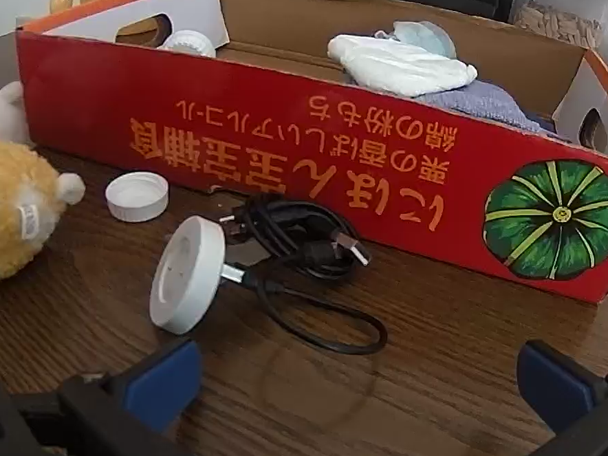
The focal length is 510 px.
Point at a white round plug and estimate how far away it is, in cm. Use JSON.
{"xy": [186, 271], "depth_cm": 15.6}
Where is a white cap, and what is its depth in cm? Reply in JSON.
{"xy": [137, 195], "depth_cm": 21.7}
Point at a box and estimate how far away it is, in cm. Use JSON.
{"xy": [292, 154], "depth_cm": 21.3}
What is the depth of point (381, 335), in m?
0.18
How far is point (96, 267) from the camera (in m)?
0.19
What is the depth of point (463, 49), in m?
0.38
